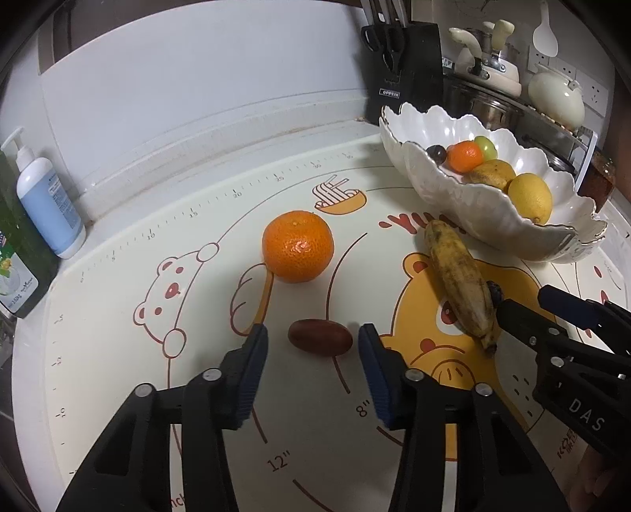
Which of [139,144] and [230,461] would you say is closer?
[230,461]

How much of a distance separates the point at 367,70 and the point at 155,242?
1.547 ft

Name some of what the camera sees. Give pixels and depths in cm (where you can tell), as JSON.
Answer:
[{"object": "dark red date", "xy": [320, 338], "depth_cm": 11.9}, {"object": "knife block", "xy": [402, 71], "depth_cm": 28.0}, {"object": "orange", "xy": [298, 246], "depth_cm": 13.8}, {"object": "green bottle", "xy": [16, 252]}, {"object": "cartoon bear mat", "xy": [158, 355], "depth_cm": 12.4}, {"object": "spotted banana", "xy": [462, 278], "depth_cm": 12.7}]

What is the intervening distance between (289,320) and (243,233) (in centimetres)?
9.0

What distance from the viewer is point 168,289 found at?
15.7 cm

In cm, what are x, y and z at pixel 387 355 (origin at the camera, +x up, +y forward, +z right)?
(-3.4, 8.7, 2.9)

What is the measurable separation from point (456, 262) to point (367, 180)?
14.3cm

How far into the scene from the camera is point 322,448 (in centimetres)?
9.3

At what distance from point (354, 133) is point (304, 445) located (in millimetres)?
400

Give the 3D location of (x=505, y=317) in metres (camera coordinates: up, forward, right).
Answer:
(-0.030, 0.110, 0.116)

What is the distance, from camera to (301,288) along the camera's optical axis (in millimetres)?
156

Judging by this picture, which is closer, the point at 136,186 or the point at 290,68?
the point at 136,186

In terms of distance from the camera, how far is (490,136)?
0.252 meters

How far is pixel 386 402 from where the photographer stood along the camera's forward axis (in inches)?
2.69

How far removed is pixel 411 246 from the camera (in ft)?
0.581

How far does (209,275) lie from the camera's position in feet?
0.541

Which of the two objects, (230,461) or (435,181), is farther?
(435,181)

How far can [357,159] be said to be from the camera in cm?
27.8
